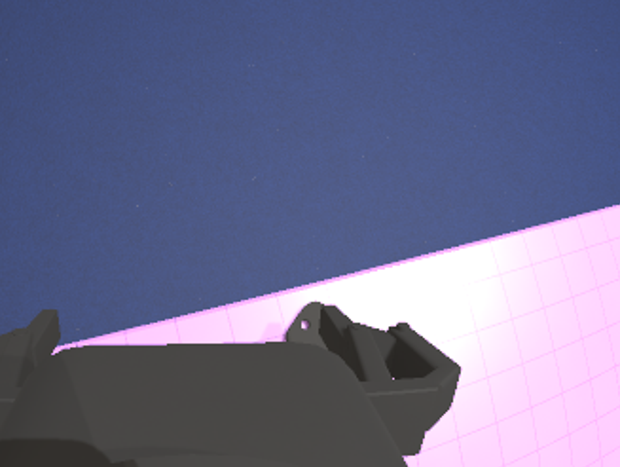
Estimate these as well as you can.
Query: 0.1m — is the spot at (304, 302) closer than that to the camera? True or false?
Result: False.
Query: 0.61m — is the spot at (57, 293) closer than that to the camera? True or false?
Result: False.
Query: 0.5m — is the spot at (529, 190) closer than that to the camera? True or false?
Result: False.
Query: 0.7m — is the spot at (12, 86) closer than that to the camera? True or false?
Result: False.
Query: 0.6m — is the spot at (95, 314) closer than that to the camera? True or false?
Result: False.
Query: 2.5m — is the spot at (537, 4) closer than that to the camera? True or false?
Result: True.
